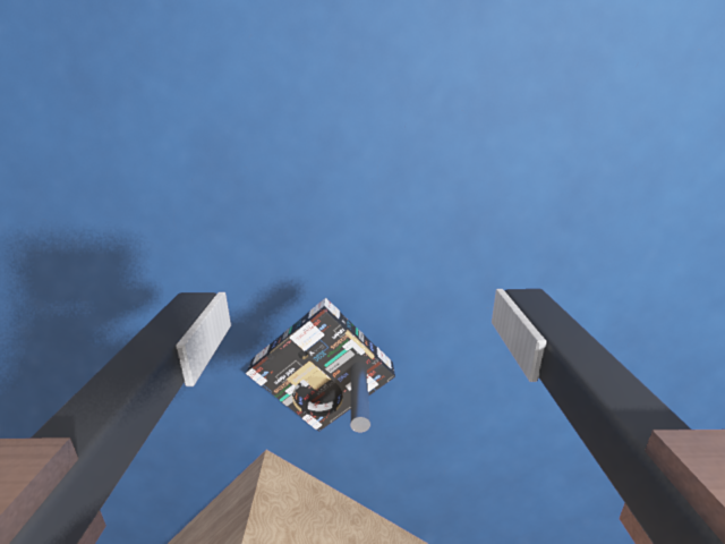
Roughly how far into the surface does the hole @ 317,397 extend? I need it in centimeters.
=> 1.6cm
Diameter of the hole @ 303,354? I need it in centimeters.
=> 0.8cm
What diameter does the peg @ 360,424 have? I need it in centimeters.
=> 1.4cm
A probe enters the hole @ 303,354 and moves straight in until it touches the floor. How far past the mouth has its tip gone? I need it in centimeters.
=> 0.4cm
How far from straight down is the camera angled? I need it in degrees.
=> 23°
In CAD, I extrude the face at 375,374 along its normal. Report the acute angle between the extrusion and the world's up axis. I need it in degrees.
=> 0°
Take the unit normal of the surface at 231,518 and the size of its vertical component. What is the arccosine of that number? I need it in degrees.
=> 90°
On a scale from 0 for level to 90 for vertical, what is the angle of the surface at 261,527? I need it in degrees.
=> 90°
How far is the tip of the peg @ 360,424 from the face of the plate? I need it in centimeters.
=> 6.3cm
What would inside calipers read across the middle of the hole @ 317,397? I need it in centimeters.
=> 4.5cm
